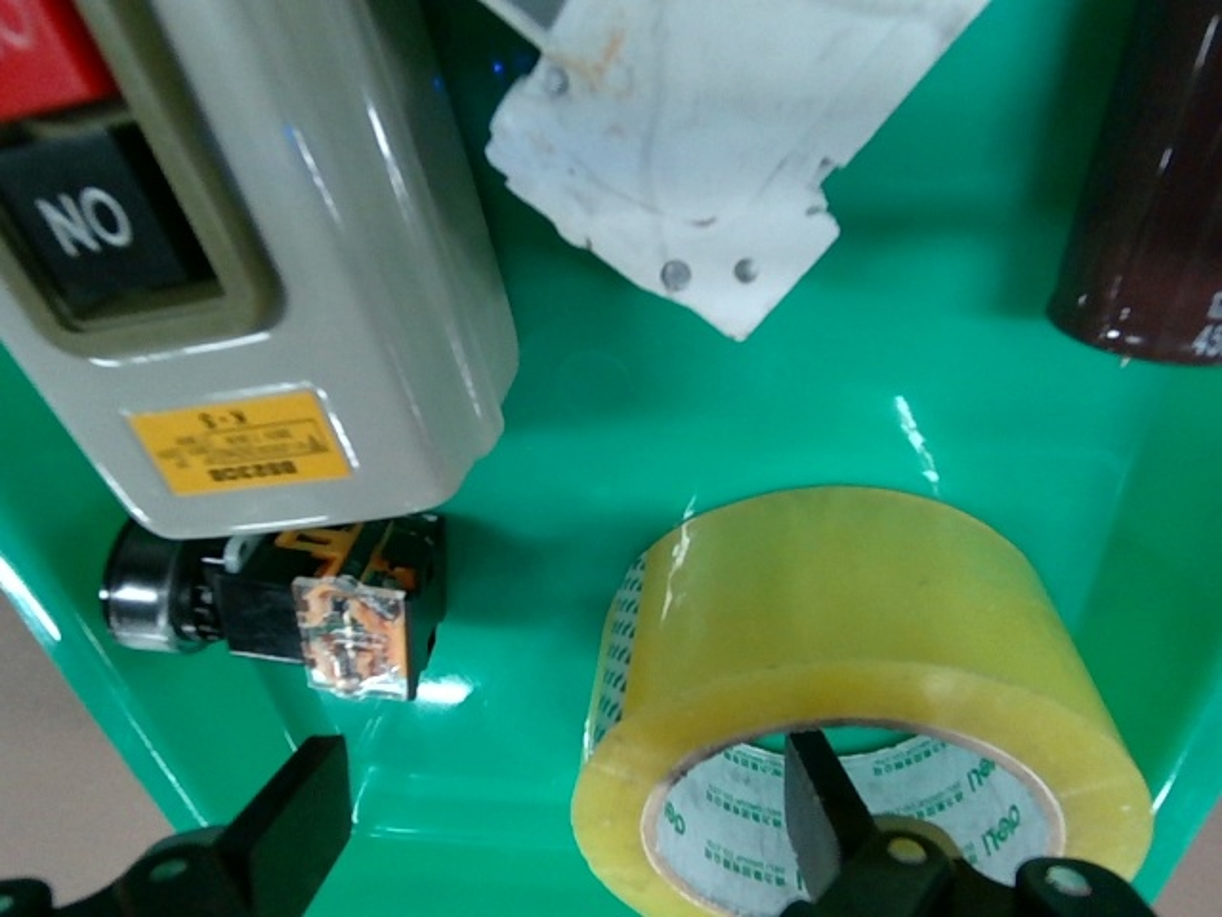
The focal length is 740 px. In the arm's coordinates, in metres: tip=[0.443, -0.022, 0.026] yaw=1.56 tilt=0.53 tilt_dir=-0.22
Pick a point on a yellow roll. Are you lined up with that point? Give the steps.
Yellow roll: at (825, 606)
Spot straight below the gripper: (591, 636)
Gap right in the picture ≈ 0.050 m
Gap up in the picture ≈ 0.047 m
Picture right, in the arm's axes = (cos(yaw), sin(yaw)) = (cos(1.56), sin(1.56)) = (0.011, 1.000)
Picture up, in the arm's axes = (-sin(yaw), cos(yaw)) = (-1.000, 0.011)
Move = gap right × picture right + gap up × picture up = 0.050 × (0.011, 1.000) + 0.047 × (-1.000, 0.011) = (-0.046, 0.051) m
Target = tip + move = (0.443, -0.022) + (-0.046, 0.051) = (0.397, 0.029) m
Length of the move = √((-0.046)² + 0.051²) = 0.069 m
Lined up (within 0.02 m)? 0.069 ≥ 0.02, so no
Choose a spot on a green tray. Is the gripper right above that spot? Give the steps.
Green tray: at (646, 421)
Spot straight below the gripper: (591, 636)
Gap right in the picture ≈ 0.013 m
Gap up in the picture ≈ 0.065 m
Picture right, in the arm's axes = (cos(yaw), sin(yaw)) = (cos(1.56), sin(1.56)) = (0.011, 1.000)
Picture up, in the arm's axes = (-sin(yaw), cos(yaw)) = (-1.000, 0.011)
Move = gap right × picture right + gap up × picture up = 0.013 × (0.011, 1.000) + 0.065 × (-1.000, 0.011) = (-0.065, 0.014) m
Target = tip + move = (0.443, -0.022) + (-0.065, 0.014) = (0.378, -0.008) m
Length of the move = √((-0.065)² + 0.014²) = 0.066 m
Lined up (within 0.02 m)? 0.066 ≥ 0.02, so no
